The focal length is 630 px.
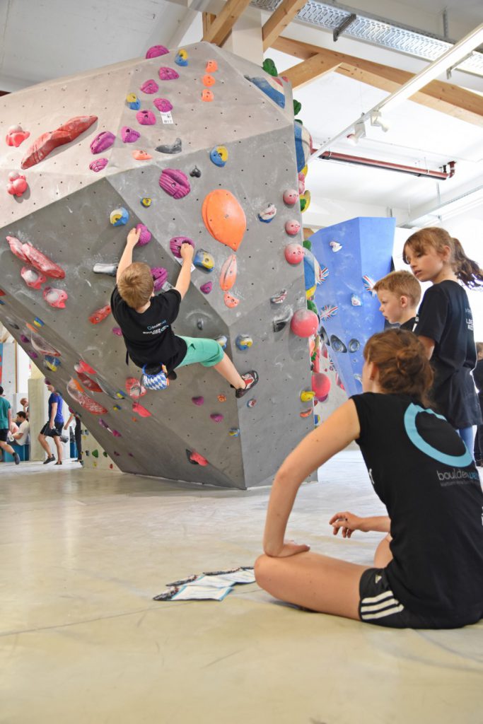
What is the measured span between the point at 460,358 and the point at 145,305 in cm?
170

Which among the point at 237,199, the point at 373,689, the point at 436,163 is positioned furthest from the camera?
the point at 436,163

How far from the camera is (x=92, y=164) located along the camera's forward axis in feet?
11.6

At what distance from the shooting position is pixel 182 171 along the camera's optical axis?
146 inches

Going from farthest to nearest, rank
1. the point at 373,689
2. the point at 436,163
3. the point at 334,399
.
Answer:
the point at 334,399 → the point at 436,163 → the point at 373,689

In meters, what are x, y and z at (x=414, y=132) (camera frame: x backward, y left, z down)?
(-8.69, -2.38, -3.15)

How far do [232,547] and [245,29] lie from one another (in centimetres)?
403

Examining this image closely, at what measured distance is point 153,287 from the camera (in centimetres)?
358

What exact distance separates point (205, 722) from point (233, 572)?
1.07 m

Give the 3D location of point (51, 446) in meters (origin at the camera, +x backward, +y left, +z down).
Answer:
(-10.78, 3.24, 1.44)

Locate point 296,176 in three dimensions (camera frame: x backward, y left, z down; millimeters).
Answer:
(-4246, -370, -1244)

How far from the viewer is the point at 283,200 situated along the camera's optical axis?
4.21 m

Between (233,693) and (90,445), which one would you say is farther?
(90,445)

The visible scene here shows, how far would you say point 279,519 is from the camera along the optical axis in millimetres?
1575

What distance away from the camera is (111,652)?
57.8 inches

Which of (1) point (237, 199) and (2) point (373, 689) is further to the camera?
(1) point (237, 199)

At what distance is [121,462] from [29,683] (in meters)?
5.31

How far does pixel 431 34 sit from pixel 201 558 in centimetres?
484

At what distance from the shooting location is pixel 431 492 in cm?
144

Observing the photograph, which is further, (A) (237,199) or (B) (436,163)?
(B) (436,163)

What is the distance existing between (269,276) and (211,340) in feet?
2.05

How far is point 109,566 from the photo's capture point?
2379mm

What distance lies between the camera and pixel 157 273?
3.77 metres
